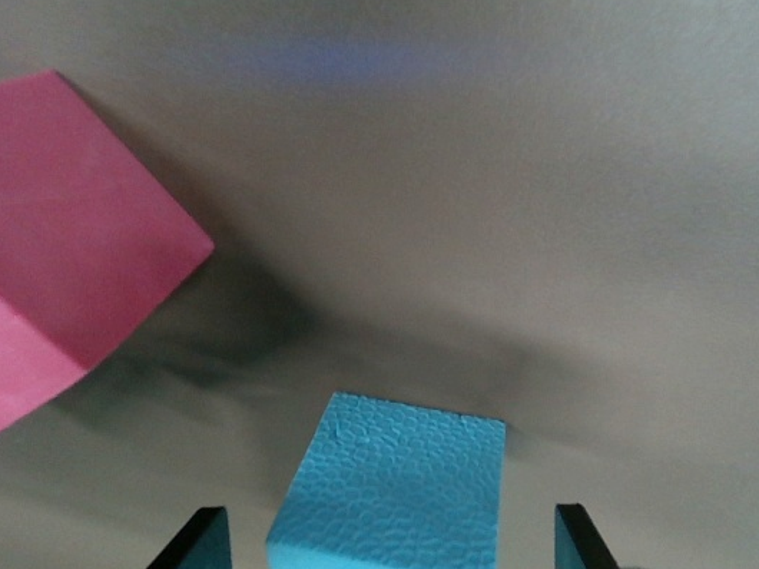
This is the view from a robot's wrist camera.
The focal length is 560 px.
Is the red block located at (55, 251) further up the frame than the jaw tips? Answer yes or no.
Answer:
yes
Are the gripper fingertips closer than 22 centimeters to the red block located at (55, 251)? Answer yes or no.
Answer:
yes
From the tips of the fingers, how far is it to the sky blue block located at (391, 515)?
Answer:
2.4 centimeters
